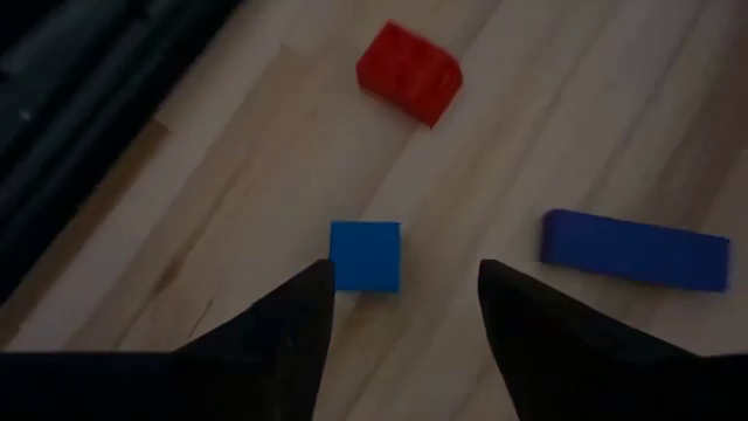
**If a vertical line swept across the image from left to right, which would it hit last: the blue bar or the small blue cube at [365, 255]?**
the blue bar

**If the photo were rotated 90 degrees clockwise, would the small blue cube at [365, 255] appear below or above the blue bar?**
above

